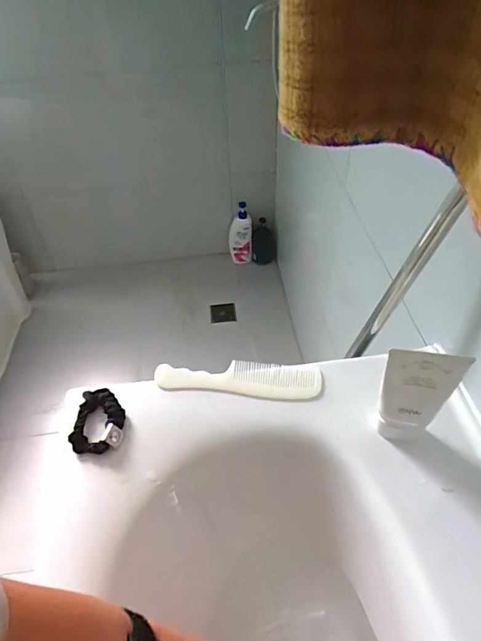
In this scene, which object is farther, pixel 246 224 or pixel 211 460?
pixel 246 224

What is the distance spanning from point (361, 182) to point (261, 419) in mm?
1305

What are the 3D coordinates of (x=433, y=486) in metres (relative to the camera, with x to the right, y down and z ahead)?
(0.212, 0.182, 0.482)

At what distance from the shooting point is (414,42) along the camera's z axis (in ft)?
0.697

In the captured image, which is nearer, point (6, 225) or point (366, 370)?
point (366, 370)

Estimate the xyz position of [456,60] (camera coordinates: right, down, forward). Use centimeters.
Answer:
(10.6, -12.8, 21.5)

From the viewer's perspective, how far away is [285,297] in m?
1.933

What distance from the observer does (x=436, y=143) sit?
0.248 metres

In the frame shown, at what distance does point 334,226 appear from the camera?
5.824 ft

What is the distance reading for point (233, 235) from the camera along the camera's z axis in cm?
191.4

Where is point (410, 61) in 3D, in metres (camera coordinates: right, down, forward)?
(0.085, -0.129, 0.219)

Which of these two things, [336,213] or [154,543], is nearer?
[154,543]

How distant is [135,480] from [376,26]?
18.65 inches

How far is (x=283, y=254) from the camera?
6.223ft

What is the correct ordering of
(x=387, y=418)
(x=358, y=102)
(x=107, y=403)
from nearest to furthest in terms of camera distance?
(x=358, y=102)
(x=387, y=418)
(x=107, y=403)

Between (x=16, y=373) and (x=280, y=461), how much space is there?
1.628m

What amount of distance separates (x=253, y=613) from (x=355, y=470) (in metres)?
0.204

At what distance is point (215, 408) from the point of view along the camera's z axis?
0.553 meters

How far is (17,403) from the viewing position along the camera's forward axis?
1.687 meters

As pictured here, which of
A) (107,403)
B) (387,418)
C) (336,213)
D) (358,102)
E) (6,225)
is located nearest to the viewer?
(358,102)

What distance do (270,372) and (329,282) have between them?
1.342 metres

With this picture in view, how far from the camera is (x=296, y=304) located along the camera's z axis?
190.4cm

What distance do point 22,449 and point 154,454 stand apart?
1248 mm
